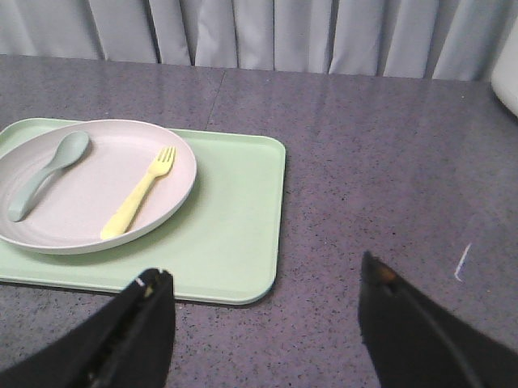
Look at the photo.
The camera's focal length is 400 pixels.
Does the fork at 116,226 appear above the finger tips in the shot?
yes
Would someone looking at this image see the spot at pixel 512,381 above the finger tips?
no
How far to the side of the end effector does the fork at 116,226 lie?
left by 14.9 cm
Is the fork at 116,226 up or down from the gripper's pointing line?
down
